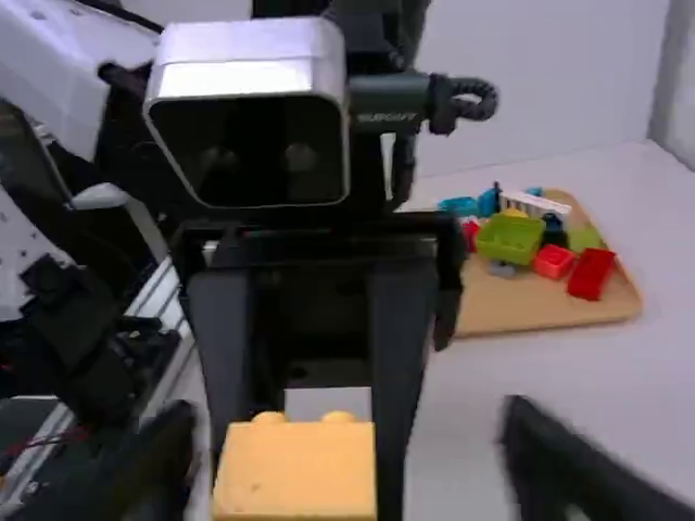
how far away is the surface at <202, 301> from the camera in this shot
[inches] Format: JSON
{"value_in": 5}
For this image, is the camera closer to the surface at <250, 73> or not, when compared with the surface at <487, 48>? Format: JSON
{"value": true}
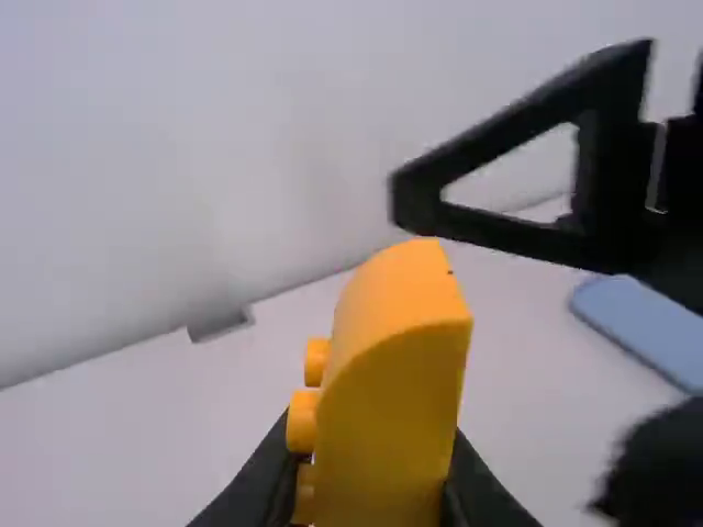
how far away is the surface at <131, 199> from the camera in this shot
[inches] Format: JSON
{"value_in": 15}
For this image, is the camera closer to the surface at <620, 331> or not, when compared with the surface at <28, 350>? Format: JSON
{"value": false}
